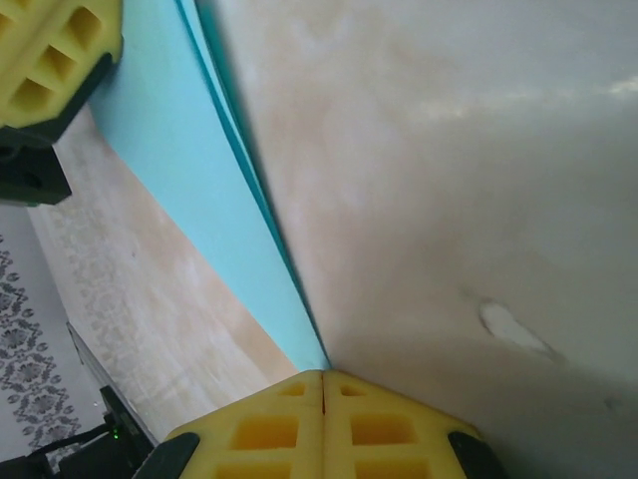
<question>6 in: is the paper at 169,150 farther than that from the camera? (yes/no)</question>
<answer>no</answer>
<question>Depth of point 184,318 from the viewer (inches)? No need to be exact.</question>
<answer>6 in</answer>
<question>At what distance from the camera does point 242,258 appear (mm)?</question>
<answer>106 mm</answer>
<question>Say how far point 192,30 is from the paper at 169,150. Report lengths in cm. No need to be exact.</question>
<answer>4 cm</answer>
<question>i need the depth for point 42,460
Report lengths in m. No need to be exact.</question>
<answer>0.36 m</answer>
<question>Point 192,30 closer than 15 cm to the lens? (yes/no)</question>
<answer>yes</answer>
